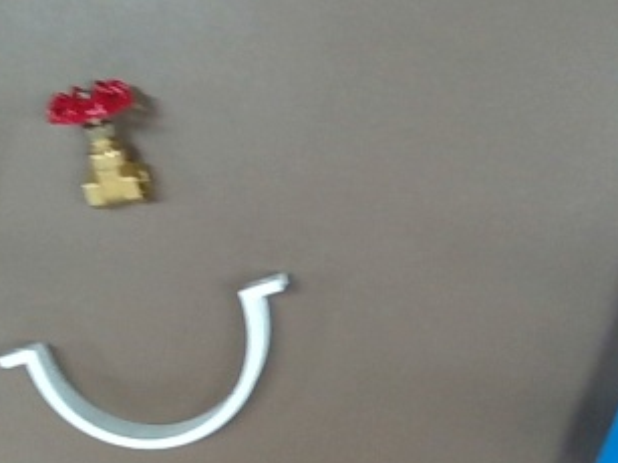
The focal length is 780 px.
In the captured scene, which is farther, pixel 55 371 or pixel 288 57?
pixel 55 371

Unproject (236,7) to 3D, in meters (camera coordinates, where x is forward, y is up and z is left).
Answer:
(0.492, 0.134, 0.044)

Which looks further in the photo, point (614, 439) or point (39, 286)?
point (39, 286)

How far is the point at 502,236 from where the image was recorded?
498mm

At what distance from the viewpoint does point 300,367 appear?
1.713 feet

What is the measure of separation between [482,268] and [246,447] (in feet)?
0.666

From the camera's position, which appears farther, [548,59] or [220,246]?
[220,246]

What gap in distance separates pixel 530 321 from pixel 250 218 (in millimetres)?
194

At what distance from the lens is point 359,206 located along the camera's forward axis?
503 millimetres

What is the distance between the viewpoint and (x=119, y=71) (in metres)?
0.504

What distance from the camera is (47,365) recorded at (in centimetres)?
52.5

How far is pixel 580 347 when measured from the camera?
0.504m

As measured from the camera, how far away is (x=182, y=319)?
0.524m

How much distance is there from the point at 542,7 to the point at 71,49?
289mm

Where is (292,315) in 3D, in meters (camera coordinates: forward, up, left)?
(0.517, -0.056, 0.011)

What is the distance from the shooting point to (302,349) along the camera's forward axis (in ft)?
1.706

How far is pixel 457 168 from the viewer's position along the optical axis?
494mm

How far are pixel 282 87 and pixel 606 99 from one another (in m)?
0.198

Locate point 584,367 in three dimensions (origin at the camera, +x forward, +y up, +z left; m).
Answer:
(0.506, -0.090, -0.183)

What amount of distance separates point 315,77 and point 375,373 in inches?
7.67

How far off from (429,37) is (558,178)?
118mm
